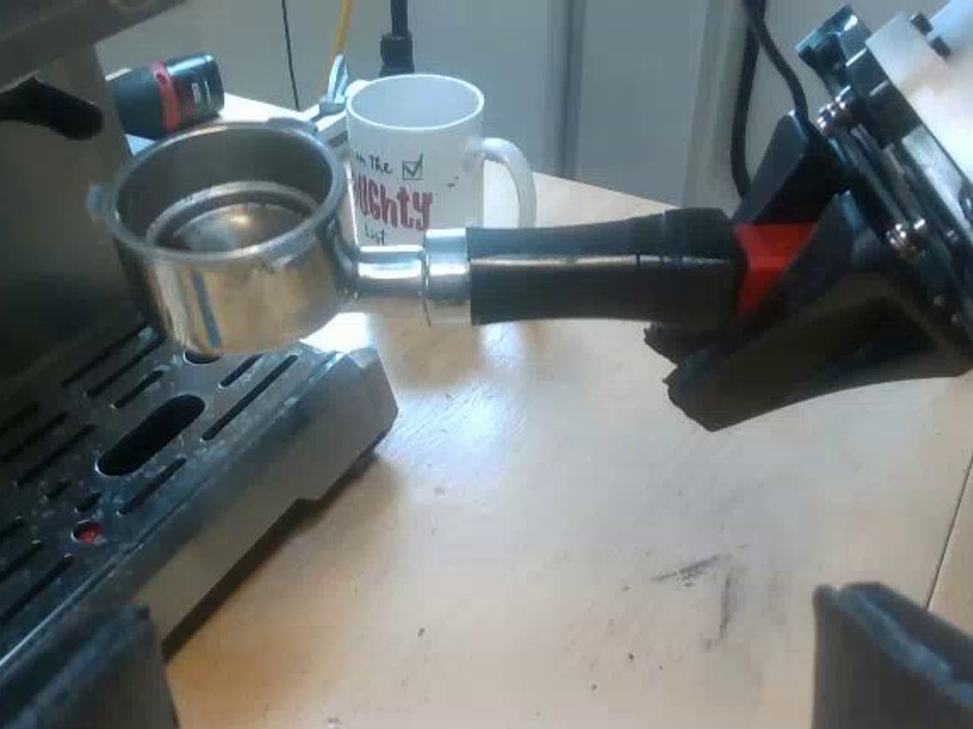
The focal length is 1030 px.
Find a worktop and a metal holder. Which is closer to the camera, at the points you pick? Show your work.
Worktop: at (581, 544), depth: about 46.1 cm
Metal holder: at (241, 298), depth: about 26.2 cm
Comparison: 26.2 < 46.1
Closer to the camera: metal holder
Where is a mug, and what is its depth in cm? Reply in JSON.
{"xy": [420, 162], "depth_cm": 58.2}
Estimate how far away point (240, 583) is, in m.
0.444
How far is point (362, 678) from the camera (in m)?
0.406
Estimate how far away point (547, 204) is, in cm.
70.4
